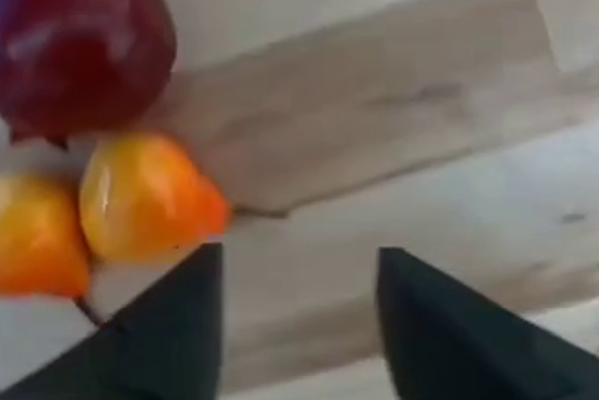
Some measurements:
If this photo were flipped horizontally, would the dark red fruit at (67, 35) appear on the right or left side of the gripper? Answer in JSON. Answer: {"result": "right"}
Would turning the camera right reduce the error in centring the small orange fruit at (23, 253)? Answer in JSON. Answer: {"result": "no"}
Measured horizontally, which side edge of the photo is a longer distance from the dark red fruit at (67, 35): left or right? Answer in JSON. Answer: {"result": "right"}
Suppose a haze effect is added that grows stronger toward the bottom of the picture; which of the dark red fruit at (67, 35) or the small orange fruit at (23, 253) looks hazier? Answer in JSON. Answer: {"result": "the small orange fruit"}
